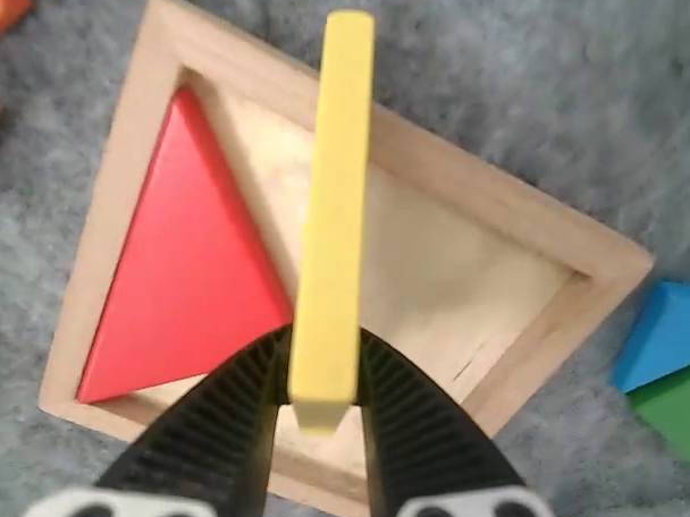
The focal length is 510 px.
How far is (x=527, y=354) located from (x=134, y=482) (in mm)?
98

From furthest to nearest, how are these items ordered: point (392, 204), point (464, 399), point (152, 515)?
point (464, 399) → point (392, 204) → point (152, 515)

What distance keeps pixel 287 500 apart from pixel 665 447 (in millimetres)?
128

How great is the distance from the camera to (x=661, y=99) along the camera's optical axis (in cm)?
11.1

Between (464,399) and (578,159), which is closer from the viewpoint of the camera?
(578,159)

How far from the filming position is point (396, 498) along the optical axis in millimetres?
78

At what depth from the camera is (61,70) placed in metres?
0.114

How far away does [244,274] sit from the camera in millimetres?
127

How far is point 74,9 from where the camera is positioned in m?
0.108

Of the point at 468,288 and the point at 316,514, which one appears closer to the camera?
the point at 468,288

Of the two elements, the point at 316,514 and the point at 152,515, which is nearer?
the point at 152,515

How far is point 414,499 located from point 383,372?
1.29 inches

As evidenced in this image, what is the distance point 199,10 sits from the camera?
10.3 centimetres

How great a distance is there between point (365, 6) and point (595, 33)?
4.8 cm

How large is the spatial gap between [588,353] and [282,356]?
3.57 inches

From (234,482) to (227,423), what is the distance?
1.3 cm

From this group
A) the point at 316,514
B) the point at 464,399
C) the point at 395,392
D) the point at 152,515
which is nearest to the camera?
the point at 152,515

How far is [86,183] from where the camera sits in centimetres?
12.7

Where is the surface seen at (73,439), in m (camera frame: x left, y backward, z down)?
(0.090, -0.172, 0.060)

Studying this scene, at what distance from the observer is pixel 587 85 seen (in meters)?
0.111

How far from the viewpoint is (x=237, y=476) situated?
0.081 metres

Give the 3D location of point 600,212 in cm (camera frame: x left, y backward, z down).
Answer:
(-6.3, -12.4, -1.1)

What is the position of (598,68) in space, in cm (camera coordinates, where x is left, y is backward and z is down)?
(-5.4, -10.9, -4.1)
